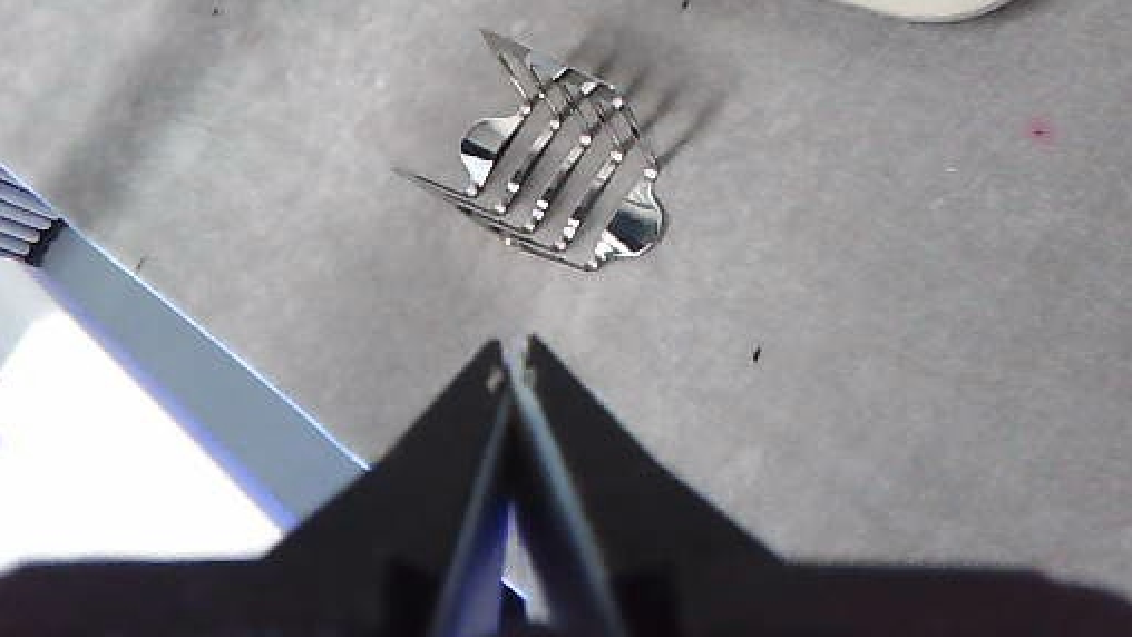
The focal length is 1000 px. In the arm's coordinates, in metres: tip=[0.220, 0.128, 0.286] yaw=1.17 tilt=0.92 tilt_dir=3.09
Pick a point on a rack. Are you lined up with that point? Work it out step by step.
Rack: pixel (549, 154)
Where the gripper would land if lowered straight down: (831, 594)
Error right in the picture ≈ -0.100 m
Error up in the picture ≈ 0.189 m
Picture right, in the arm's axes = (cos(yaw), sin(yaw)) = (cos(1.17), sin(1.17)) = (0.390, 0.921)
Picture up, in the arm's axes = (-sin(yaw), cos(yaw)) = (-0.921, 0.390)
Move = error right × picture right + error up × picture up = -0.100 × (0.390, 0.921) + 0.189 × (-0.921, 0.390) = (-0.213, -0.018) m
Target = tip + move = (0.220, 0.128) + (-0.213, -0.018) = (0.007, 0.110) m
Distance to move = √((-0.213)² + (-0.018)²) = 0.214 m
Lined up (within 0.02 m)? 0.214 ≥ 0.02, so no
